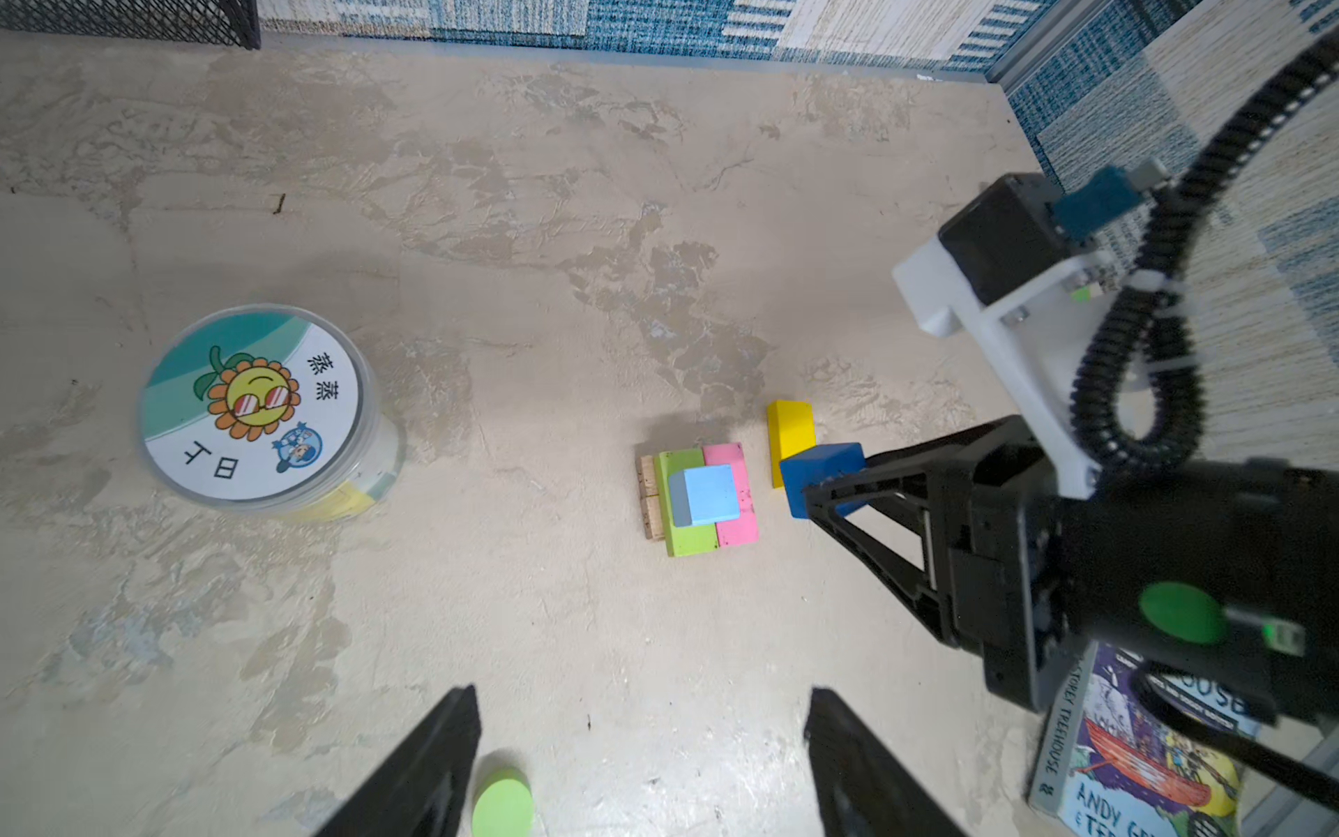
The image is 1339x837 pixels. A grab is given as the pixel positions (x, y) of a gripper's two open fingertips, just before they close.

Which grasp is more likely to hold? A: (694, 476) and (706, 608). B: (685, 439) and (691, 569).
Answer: B

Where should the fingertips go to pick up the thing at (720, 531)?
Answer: [[686, 437], [692, 572]]

